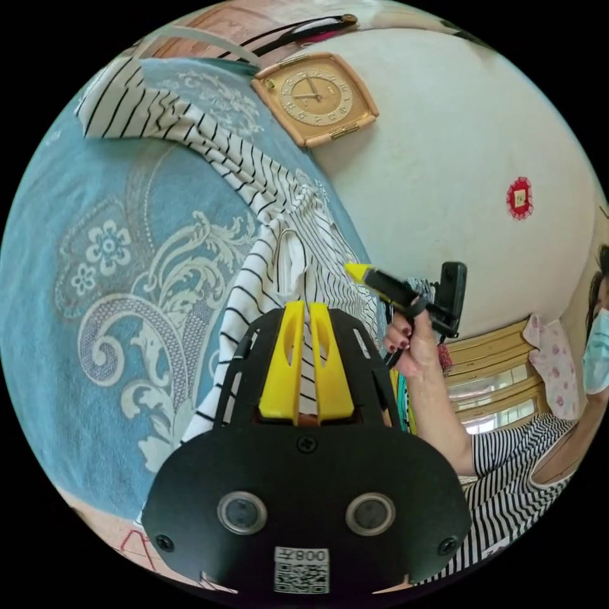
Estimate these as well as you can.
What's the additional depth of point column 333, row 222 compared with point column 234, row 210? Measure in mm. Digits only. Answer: 386
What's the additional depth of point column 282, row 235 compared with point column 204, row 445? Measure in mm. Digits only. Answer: 273
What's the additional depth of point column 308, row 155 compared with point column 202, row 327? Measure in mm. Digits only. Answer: 505
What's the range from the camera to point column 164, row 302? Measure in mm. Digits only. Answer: 136
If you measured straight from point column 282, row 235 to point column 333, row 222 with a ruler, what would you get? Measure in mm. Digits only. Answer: 386
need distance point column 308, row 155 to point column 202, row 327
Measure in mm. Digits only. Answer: 918
